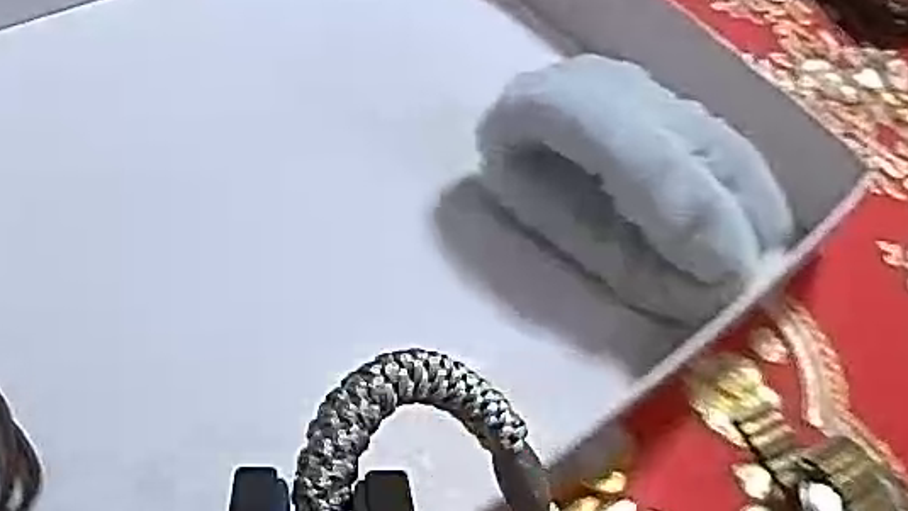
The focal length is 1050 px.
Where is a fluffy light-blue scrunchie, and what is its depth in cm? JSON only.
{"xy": [640, 184], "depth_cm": 25.2}
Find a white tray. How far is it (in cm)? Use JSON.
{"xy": [150, 162], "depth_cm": 27.8}
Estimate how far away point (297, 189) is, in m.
0.281
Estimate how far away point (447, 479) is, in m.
0.220
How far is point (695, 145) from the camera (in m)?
0.262
